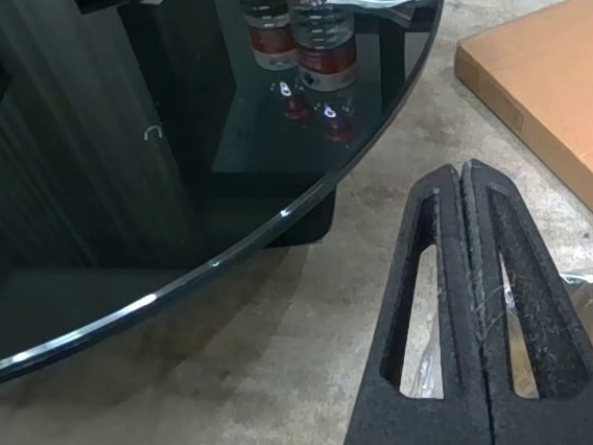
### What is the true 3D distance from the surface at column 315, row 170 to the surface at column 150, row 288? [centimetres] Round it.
14

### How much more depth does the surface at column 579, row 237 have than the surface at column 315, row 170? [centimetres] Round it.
47

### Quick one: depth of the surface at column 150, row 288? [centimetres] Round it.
45

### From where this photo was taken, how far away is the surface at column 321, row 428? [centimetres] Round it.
83

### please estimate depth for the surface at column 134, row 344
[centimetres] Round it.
95

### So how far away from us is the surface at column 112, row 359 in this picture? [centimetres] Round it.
95

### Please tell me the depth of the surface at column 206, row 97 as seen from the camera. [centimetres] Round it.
57

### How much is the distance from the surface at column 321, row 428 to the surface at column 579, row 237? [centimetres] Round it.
48

